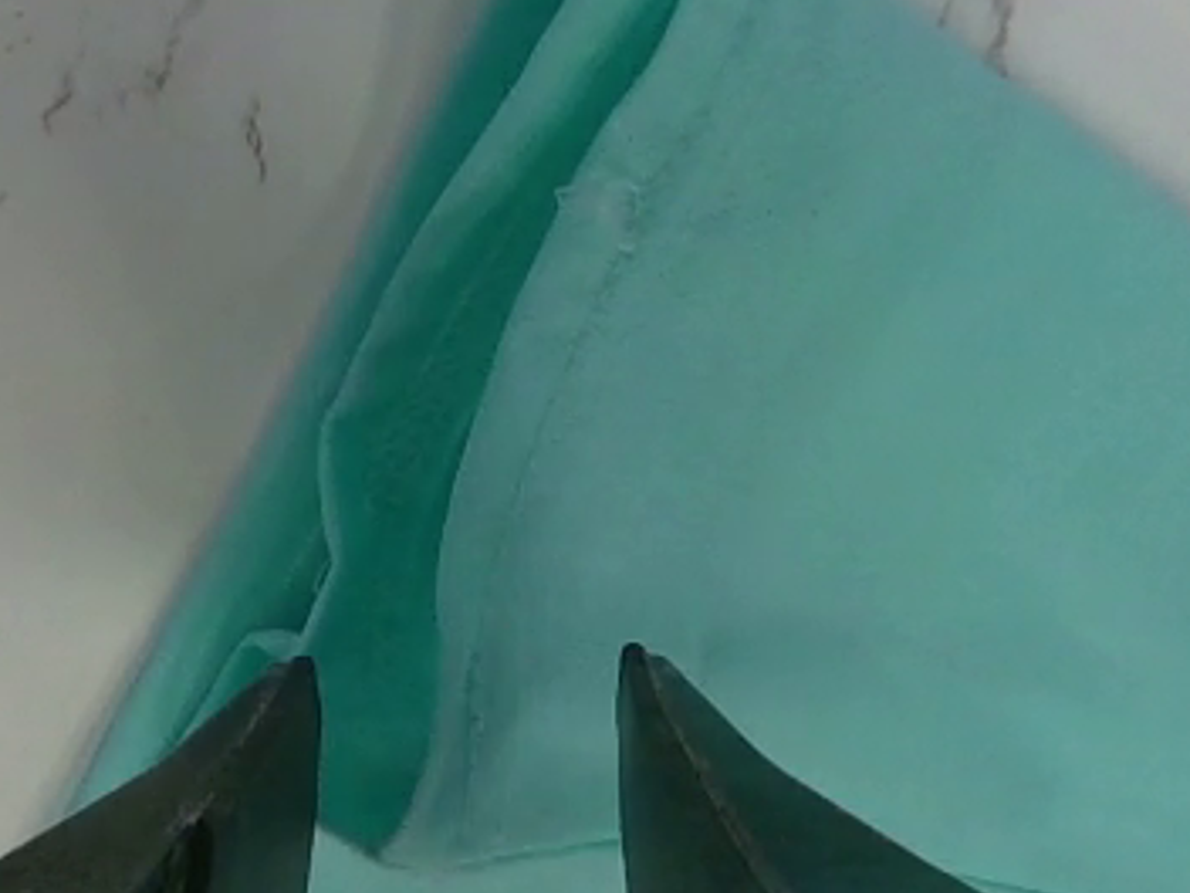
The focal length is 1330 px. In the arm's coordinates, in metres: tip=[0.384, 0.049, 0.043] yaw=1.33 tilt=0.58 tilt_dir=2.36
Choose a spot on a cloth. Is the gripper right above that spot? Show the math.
Cloth: pixel (762, 350)
Where the gripper would land: (409, 615)
Error right in the picture: about 0.050 m
Error up in the picture: about 0.029 m
Picture right, in the arm's axes = (cos(yaw), sin(yaw)) = (cos(1.33), sin(1.33)) = (0.238, 0.971)
Picture up, in the arm's axes = (-sin(yaw), cos(yaw)) = (-0.971, 0.238)
Move = error right * picture right + error up * picture up = 0.050 * (0.238, 0.971) + 0.029 * (-0.971, 0.238) = (-0.016, 0.055) m
Target = tip + move = (0.384, 0.049) + (-0.016, 0.055) = (0.368, 0.104) m
Distance to move = sqrt((-0.016)^2 + 0.055^2) = 0.057 m
Lined up (within 0.02 m)? 0.057 >= 0.02, so no
